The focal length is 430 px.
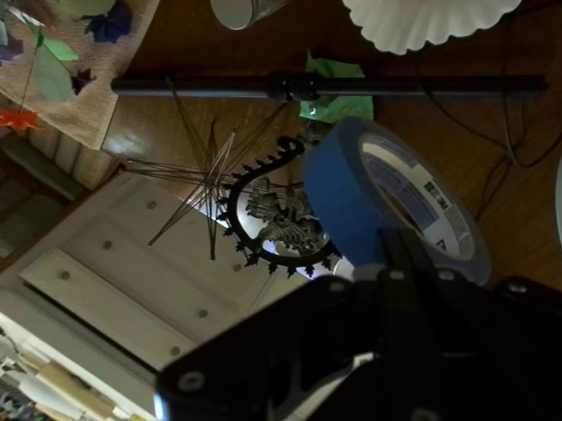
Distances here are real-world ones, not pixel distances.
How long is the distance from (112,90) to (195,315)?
116.3 centimetres

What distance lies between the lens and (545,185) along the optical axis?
0.46 m

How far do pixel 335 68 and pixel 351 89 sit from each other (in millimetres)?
43

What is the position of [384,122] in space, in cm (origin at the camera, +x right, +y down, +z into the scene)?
(12.3, -10.4, 50.1)

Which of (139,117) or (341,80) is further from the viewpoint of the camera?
(139,117)

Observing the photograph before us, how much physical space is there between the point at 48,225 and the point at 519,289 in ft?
5.52

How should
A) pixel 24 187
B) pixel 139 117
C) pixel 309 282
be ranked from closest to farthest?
pixel 309 282 → pixel 139 117 → pixel 24 187

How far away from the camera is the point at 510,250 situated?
1.743 ft

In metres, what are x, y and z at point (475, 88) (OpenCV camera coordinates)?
(0.178, -0.112, 0.379)

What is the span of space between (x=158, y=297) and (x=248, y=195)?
129.9 centimetres

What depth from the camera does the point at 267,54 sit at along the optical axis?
0.52m

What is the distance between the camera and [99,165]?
1.48m

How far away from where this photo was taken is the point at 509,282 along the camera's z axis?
0.385 feet

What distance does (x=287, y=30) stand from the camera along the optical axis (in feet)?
1.60

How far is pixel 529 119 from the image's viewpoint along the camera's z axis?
1.383ft

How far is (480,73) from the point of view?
16.47 inches

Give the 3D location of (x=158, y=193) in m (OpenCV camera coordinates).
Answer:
(-0.512, -0.073, 1.857)

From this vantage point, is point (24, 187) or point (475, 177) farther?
point (24, 187)

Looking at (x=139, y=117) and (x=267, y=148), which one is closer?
(x=267, y=148)

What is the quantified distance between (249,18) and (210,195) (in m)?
0.20

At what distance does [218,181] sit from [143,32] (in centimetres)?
25.0

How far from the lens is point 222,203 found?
0.43m

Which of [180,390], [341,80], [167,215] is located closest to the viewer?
[180,390]
